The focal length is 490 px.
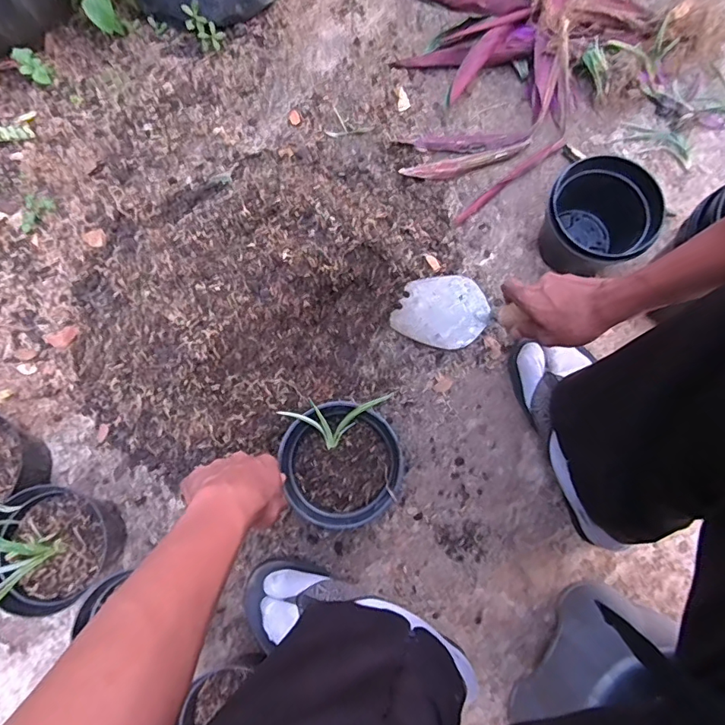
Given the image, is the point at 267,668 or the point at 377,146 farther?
the point at 377,146

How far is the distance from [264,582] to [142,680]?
1.260 feet

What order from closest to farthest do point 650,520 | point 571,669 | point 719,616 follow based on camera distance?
point 719,616, point 650,520, point 571,669

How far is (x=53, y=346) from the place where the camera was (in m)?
0.66

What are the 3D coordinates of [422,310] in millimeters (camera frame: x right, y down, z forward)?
(80, -70, 663)

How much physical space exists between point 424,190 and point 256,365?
13.54 inches

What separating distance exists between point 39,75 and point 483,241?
27.28 inches

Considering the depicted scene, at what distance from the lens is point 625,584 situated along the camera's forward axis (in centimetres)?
61.5

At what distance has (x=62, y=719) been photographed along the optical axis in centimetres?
19.6

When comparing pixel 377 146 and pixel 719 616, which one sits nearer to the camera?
pixel 719 616

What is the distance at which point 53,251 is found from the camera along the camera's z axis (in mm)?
683

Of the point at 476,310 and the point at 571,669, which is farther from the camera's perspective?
the point at 476,310

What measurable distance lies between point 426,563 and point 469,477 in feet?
0.40

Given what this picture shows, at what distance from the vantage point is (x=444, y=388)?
668 millimetres

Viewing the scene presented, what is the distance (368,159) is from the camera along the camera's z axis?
0.72 m

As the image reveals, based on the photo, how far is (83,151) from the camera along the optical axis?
2.367ft

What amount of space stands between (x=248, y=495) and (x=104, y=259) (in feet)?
1.49

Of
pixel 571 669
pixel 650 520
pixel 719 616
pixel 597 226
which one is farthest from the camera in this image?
pixel 597 226

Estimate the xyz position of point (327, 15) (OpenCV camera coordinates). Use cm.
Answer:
(-5.3, -53.7, 76.5)

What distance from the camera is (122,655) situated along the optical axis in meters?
0.23

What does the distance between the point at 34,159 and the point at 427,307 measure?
0.61m

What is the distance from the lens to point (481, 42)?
70.5 centimetres

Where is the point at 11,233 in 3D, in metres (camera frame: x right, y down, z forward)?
(-0.485, -0.178, 0.682)
